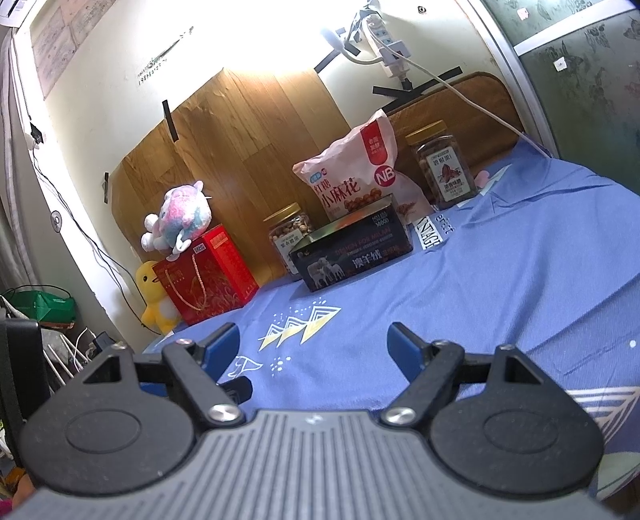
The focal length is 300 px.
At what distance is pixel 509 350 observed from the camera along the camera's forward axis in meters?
0.078

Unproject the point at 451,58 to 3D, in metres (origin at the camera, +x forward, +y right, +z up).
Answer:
(0.501, 0.312, 0.445)

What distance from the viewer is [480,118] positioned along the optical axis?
520 millimetres

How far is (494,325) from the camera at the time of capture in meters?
0.214

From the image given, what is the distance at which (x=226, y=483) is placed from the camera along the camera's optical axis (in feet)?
0.108

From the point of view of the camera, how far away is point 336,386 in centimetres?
26.5

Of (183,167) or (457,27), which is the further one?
(183,167)

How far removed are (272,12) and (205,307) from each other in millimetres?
746

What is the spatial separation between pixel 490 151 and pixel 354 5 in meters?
0.457

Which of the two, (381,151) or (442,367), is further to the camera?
(381,151)

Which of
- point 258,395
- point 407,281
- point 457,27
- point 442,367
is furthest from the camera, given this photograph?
point 457,27

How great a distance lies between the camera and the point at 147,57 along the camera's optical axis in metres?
0.603

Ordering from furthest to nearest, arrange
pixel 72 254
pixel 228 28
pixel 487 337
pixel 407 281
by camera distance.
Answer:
1. pixel 72 254
2. pixel 228 28
3. pixel 407 281
4. pixel 487 337

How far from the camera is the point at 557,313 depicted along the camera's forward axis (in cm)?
17.6

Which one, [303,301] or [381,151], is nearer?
[303,301]

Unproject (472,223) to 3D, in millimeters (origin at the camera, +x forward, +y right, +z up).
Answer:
(376, 227, 49)

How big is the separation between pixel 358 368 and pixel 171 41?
0.871 m

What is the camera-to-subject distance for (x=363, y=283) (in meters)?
0.428

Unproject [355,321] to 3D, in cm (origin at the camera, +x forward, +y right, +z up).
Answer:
(35.5, 5.3, -7.8)

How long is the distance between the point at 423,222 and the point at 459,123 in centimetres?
24.3

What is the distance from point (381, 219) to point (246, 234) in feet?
1.316

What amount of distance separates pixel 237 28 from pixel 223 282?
627 millimetres

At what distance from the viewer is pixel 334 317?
1.292 feet
